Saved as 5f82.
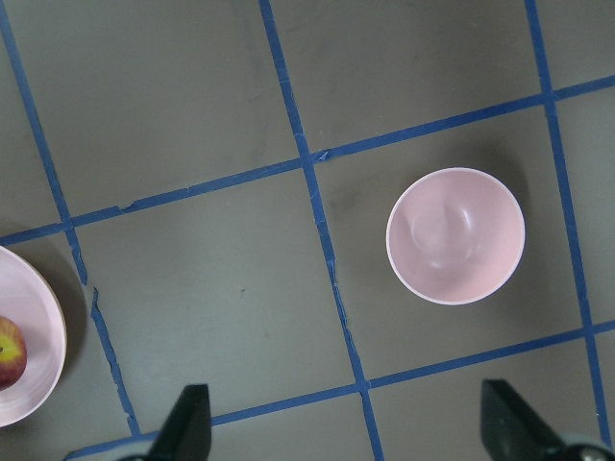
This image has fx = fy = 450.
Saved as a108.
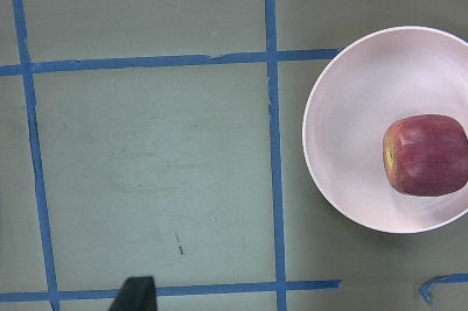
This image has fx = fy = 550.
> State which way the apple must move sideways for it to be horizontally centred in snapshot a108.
left
